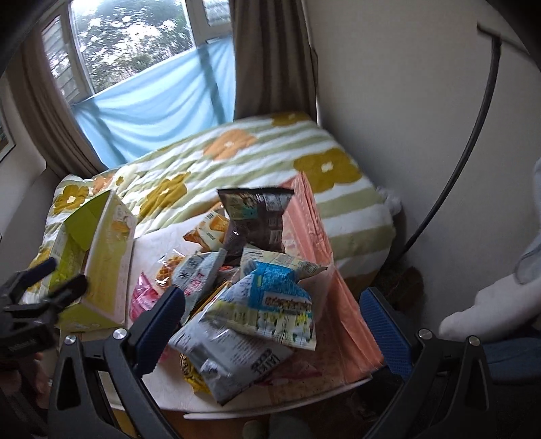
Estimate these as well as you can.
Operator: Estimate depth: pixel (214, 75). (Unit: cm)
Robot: ~110.6 centimeters
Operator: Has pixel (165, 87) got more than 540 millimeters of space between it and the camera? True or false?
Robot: true
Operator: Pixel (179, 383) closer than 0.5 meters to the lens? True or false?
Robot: true
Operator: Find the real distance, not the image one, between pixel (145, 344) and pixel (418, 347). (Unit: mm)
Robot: ~111 millimeters
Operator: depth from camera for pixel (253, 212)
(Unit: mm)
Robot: ~297 millimeters
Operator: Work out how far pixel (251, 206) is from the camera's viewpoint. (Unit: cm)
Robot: ~29.8 centimeters
